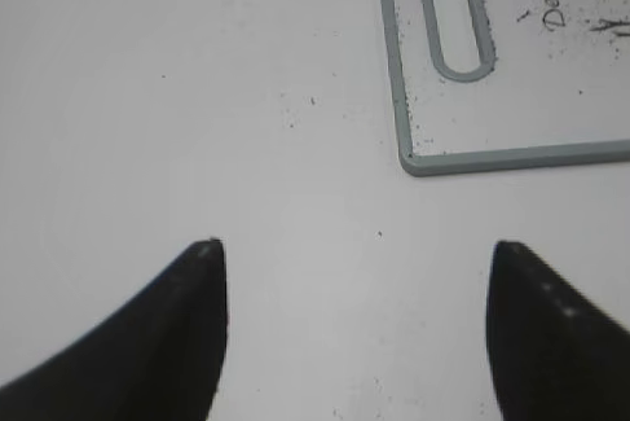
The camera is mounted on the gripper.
- How far must I translate sideways so my jaws align with the board seen at (538, 152) (centimetres)? Write numbers in words.
- Eleven centimetres right.
- How far past the fingertips, in the pointing direction, is the board seen at (538, 152) (centimetres)? Write numbers in words.
- Twenty-four centimetres.
